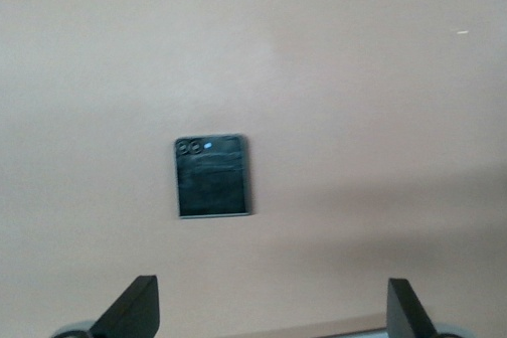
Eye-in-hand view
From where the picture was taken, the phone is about 15.9 inches away.
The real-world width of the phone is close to 2.9 inches.
